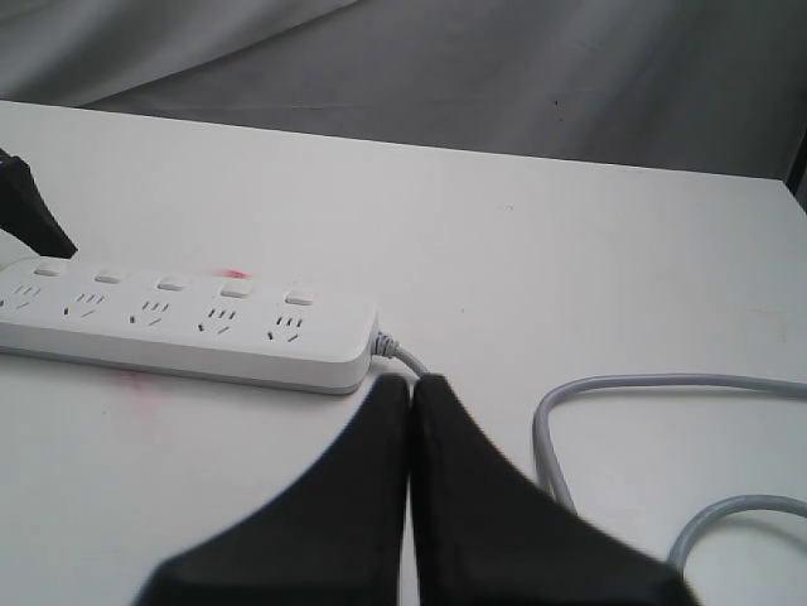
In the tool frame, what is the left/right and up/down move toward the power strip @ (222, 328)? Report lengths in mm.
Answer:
left: 108 and down: 87
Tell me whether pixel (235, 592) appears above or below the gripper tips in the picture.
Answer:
below
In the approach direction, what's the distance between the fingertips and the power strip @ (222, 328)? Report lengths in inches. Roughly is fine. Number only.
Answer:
10
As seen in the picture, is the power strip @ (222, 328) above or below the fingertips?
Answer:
above
